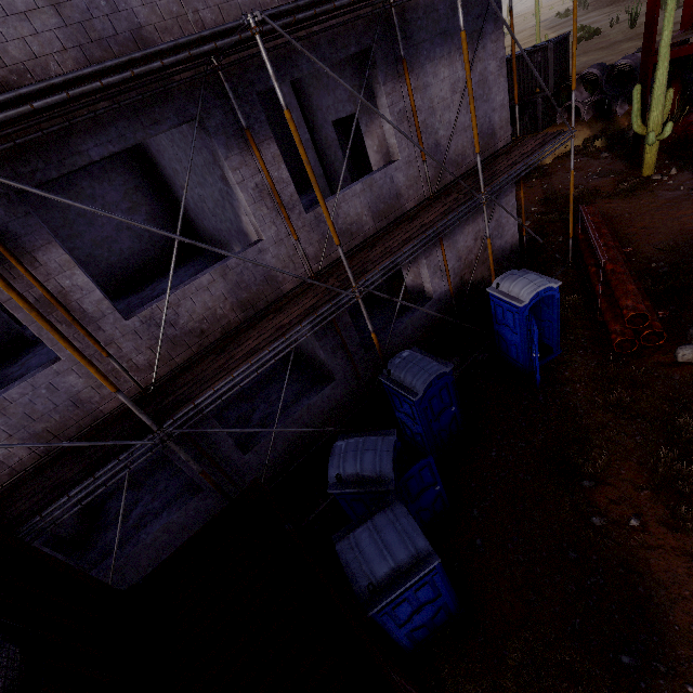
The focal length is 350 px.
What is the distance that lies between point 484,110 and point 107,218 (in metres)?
12.2

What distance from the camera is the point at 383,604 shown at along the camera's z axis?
4.38 metres

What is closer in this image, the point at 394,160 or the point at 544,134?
the point at 394,160

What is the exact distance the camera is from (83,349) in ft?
18.7

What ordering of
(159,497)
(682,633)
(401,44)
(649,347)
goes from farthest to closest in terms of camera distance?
(159,497)
(649,347)
(401,44)
(682,633)

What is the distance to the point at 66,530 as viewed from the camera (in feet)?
29.2

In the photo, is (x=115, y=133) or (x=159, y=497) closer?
(x=115, y=133)

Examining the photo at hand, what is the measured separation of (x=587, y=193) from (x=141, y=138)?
56.6 ft

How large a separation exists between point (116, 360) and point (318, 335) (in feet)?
13.6

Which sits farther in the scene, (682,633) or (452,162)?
(452,162)

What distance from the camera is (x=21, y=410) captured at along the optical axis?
546 cm

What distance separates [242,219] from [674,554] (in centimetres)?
1038

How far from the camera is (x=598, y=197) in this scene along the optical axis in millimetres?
14625

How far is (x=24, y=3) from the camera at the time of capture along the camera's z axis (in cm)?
430

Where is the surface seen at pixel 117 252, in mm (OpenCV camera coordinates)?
(-8029, -3284, 12148)

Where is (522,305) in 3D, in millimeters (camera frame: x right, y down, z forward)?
(3995, -922, 7867)

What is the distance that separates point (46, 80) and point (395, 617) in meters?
7.45

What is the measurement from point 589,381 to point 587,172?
14.5m

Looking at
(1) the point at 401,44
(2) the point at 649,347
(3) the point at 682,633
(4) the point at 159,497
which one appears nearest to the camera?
(3) the point at 682,633

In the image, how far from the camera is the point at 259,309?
24.0 ft

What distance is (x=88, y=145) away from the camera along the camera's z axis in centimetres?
503

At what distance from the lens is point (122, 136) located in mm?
5223

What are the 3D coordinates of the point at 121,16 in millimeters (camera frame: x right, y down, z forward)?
(-3141, -4609, 4844)
